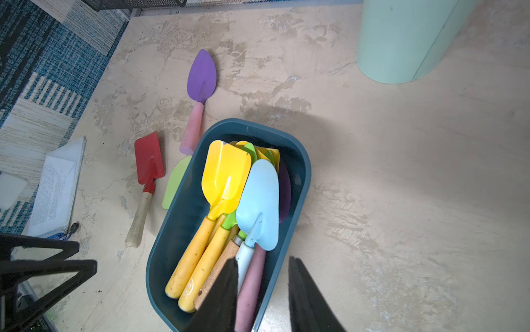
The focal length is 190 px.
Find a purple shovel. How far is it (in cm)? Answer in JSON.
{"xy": [201, 78], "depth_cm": 38.9}
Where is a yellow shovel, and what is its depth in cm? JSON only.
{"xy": [227, 167], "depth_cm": 25.6}
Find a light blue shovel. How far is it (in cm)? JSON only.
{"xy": [256, 213], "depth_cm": 22.8}
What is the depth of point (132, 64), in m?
0.516
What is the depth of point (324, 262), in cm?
23.8
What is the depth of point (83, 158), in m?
0.486
